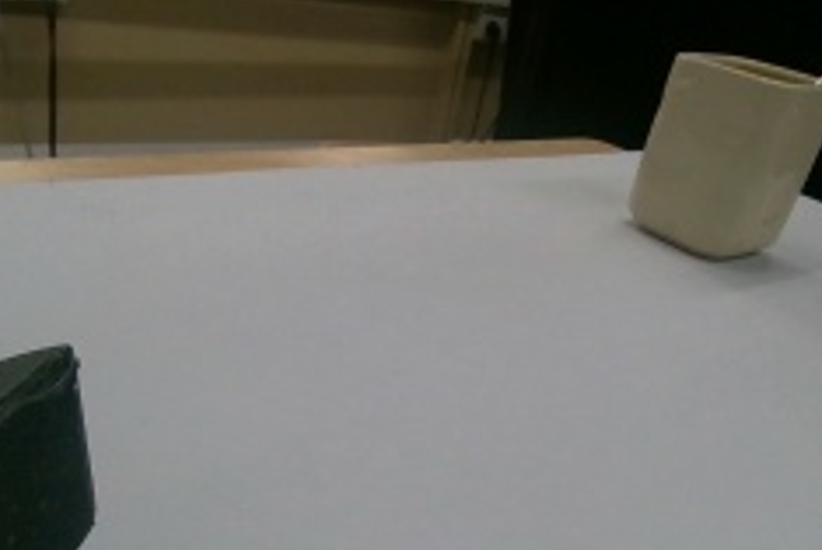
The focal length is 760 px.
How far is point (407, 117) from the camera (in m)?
2.041
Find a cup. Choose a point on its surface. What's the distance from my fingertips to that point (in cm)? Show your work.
Where the fingertips would meet: at (449, 415), depth: about 11.4 cm
Cup: at (746, 110), depth: about 42.8 cm
Ahead = object depth - fingertip depth = 42.8 - 11.4 = 31.4 cm
Right of the fingertips: about 19.5 cm
Down from the fingertips: about -15.2 cm
Straight-line distance = sqrt(ahead^2 + right^2 + down^2) = sqrt(31.4^2 + 19.5^2 + (-15.2)^2) = 40.0 cm
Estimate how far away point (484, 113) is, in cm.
214.3
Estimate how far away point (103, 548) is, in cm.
19.7
